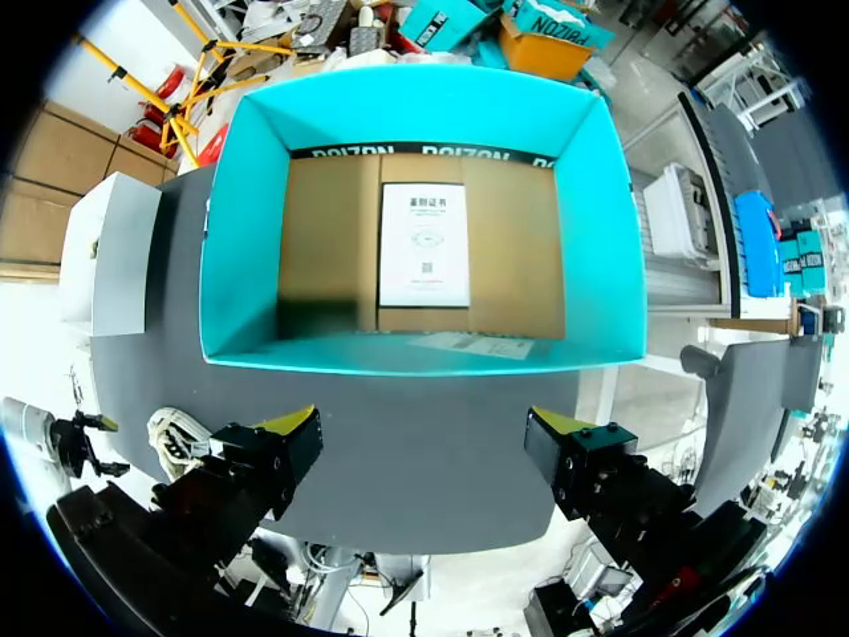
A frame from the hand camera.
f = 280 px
Prompt: To remove the shoebox located at [239, 227] from the shot by discarding one half, left or right, which half goes?
Response: left

Prompt: After the wrist spins the camera 360 degrees about its viewing axis, where does the shoebox located at [239, 227] appear, right or left?
Response: left

